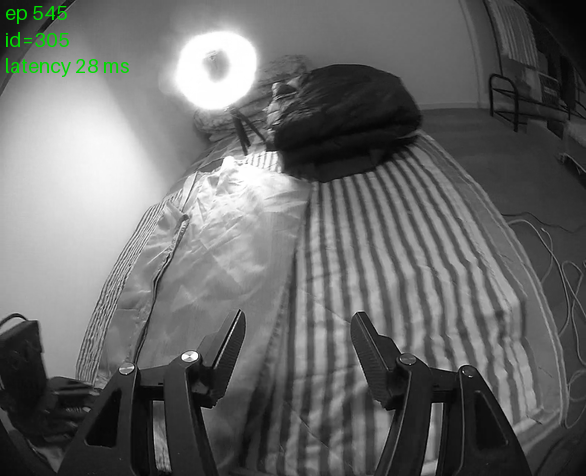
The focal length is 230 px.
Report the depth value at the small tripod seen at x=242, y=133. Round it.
The picture puts the small tripod seen at x=242, y=133 at a depth of 29 inches.

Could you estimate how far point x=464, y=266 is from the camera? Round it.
The distance from the camera to point x=464, y=266 comes out to 8 inches.

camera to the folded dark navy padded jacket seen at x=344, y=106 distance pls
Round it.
The range from the camera to the folded dark navy padded jacket seen at x=344, y=106 is 13 inches.

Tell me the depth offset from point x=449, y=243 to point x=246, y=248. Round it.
The depth of point x=246, y=248 exceeds that of point x=449, y=243 by 5 inches.

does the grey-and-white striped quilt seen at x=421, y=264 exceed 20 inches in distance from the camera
no

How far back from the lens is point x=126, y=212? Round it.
Along the camera's viewing axis, point x=126, y=212 is 27 inches out.

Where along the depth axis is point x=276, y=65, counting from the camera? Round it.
Point x=276, y=65 lies at roughly 33 inches from the camera.

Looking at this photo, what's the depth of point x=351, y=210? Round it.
Seen from the camera, point x=351, y=210 lies at a depth of 13 inches.

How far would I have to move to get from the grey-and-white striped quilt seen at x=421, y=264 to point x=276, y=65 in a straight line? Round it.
A string stretched from the grey-and-white striped quilt seen at x=421, y=264 to point x=276, y=65 would measure 45 inches.

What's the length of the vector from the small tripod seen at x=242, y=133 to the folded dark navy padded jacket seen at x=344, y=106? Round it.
A string stretched from the small tripod seen at x=242, y=133 to the folded dark navy padded jacket seen at x=344, y=106 would measure 21 inches.

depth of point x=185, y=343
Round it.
The range from the camera to point x=185, y=343 is 11 inches.

